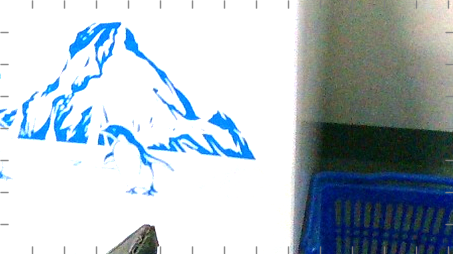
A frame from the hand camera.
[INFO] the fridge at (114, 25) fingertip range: 0.28m.
